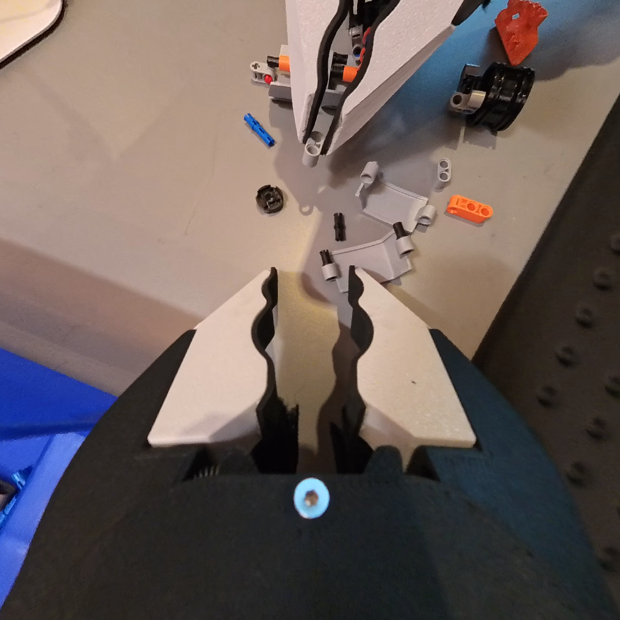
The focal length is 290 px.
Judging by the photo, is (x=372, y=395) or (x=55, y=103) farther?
(x=55, y=103)

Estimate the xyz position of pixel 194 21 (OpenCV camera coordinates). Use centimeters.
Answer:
(-7.8, -19.6, 18.8)

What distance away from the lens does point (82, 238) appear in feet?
0.54

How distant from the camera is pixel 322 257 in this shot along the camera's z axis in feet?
0.51

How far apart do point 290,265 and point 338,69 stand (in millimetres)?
126

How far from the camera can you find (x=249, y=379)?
77mm

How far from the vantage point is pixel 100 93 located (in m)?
0.18

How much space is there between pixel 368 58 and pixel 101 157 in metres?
0.16

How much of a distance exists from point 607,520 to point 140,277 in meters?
0.24

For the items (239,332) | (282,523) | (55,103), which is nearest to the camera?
(282,523)

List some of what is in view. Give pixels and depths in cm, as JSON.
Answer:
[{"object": "table", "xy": [120, 143], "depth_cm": 17.3}, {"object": "blue pin", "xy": [259, 130], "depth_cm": 16.9}, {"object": "orange beam", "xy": [469, 209], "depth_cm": 16.2}, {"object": "black wheel", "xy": [501, 95], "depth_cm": 14.9}]

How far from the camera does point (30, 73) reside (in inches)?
7.13

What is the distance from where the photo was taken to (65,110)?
17.7cm

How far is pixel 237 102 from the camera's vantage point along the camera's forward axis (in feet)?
0.58

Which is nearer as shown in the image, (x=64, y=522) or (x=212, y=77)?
(x=64, y=522)

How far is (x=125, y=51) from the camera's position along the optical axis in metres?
0.18

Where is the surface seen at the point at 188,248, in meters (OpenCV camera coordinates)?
(-0.069, -0.036, 0.163)

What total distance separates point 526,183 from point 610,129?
5.8 cm
